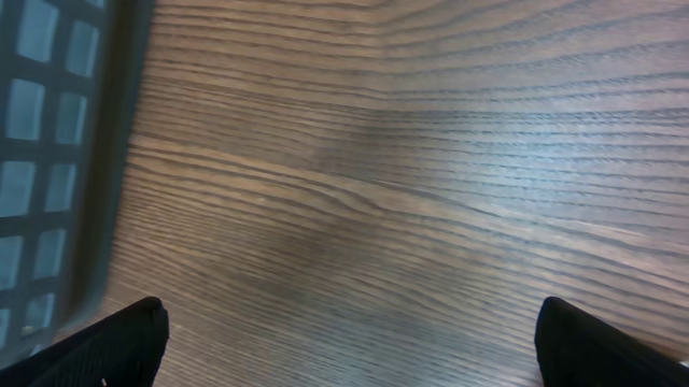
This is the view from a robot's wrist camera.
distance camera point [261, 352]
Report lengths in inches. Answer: about 8.4 inches
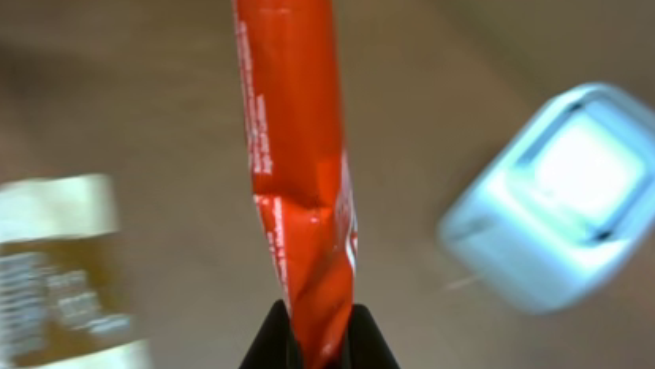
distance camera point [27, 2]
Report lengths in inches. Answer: about 15.8 inches
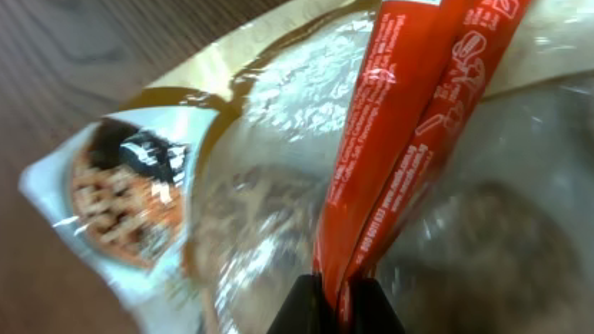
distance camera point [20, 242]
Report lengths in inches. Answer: about 8.5 inches
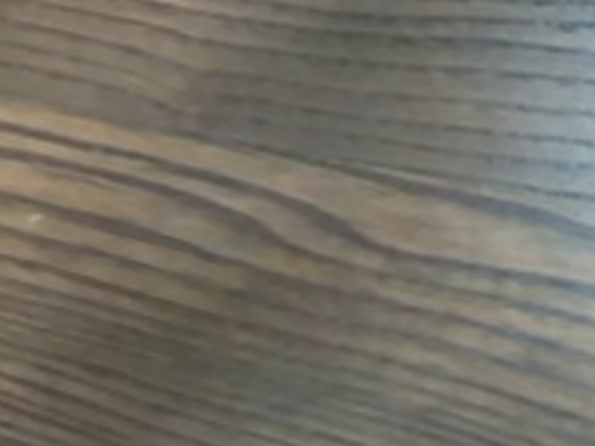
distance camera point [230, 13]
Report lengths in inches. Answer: about 7.9 inches
